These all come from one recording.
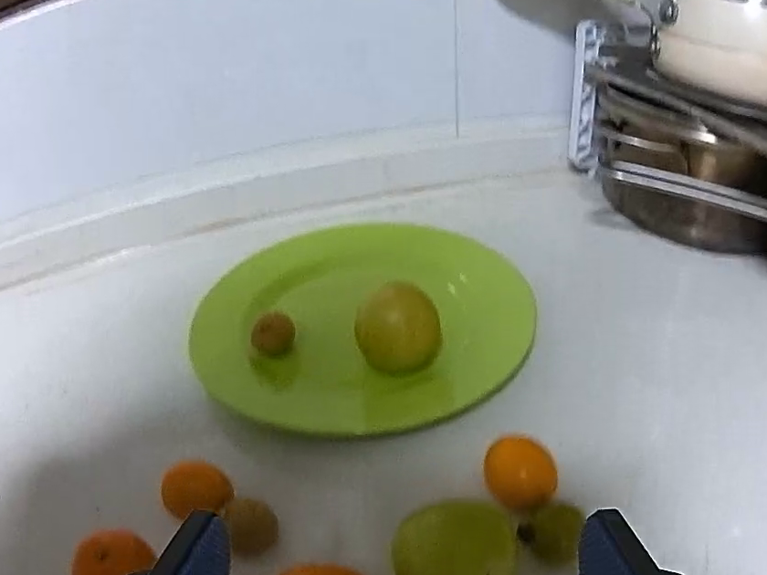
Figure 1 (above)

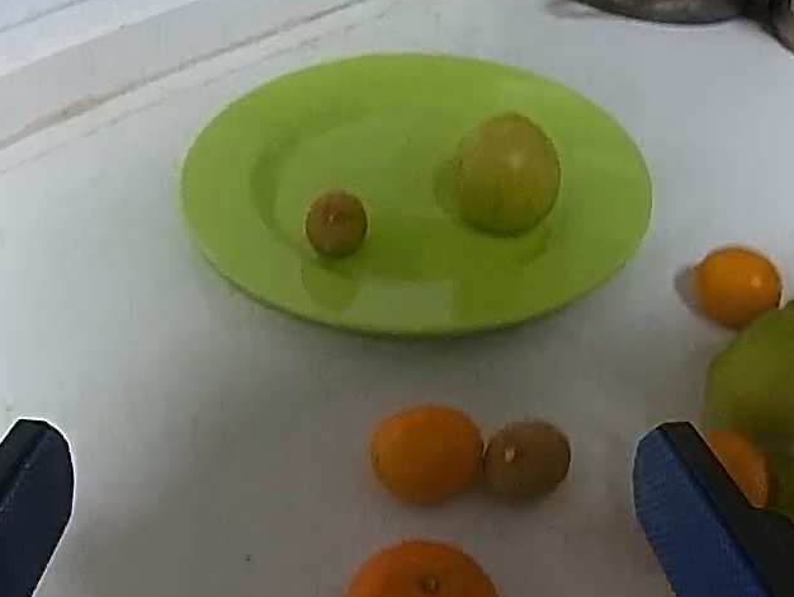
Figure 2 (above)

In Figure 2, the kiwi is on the right.
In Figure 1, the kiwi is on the left.
